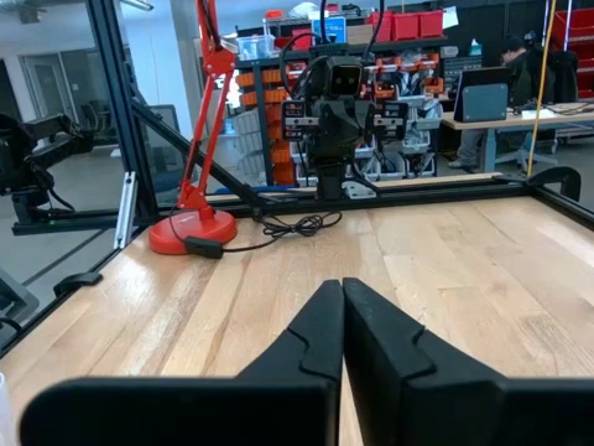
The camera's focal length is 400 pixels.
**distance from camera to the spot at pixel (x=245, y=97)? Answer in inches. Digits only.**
112.9

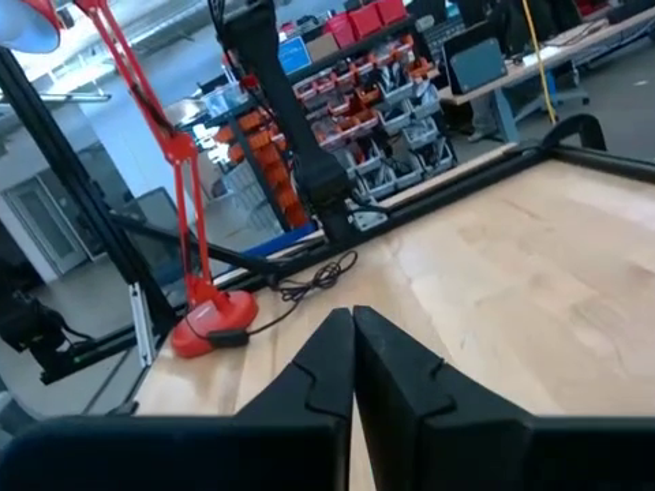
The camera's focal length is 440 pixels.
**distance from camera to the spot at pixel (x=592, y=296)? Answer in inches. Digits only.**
15.9

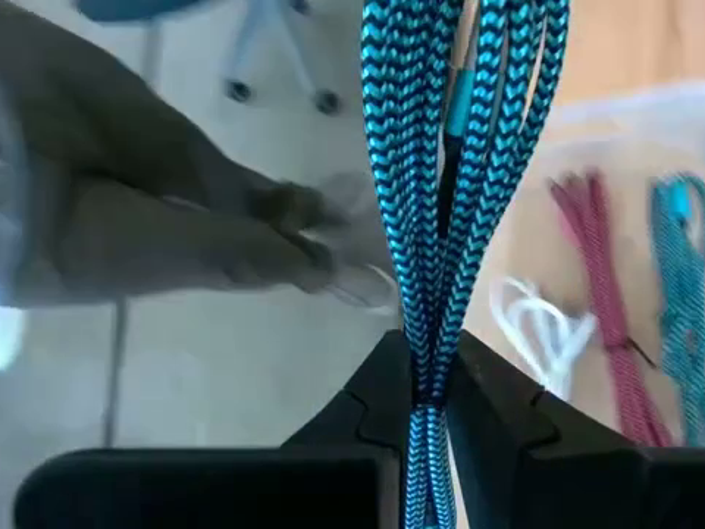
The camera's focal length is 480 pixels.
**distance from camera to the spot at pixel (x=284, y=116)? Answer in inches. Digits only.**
57.5

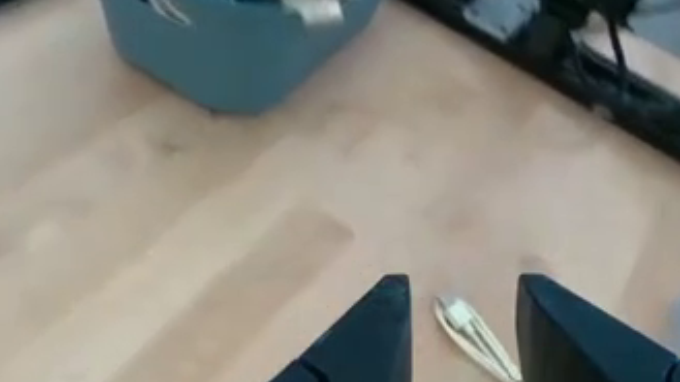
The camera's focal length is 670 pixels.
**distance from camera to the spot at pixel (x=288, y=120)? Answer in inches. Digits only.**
21.8

